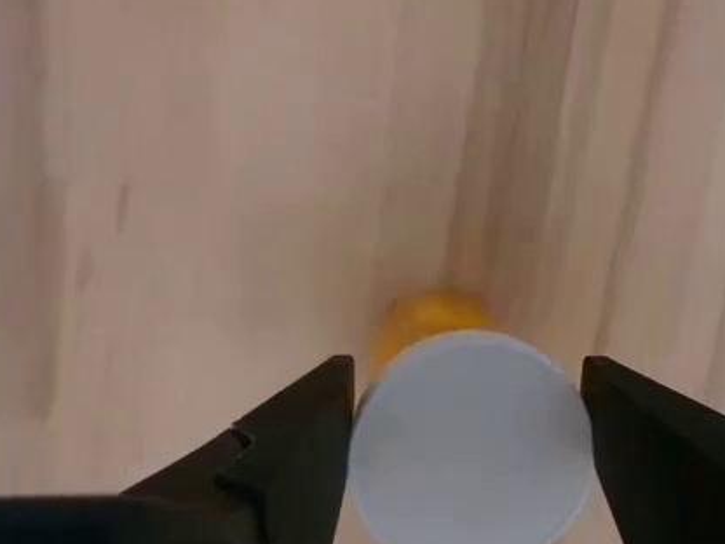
3D distance between the point at (35,283) and the point at (708,506): 17.6 centimeters
the point at (28,21)-the point at (295,473) closer to camera: the point at (295,473)
viewer distance to the point at (213,250): 16.8 centimeters
